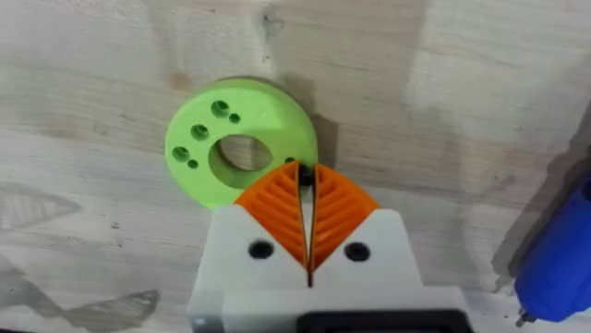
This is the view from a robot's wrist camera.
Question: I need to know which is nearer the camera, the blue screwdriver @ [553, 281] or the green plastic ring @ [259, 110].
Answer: the green plastic ring

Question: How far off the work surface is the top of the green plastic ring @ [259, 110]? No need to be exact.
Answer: approximately 39 mm

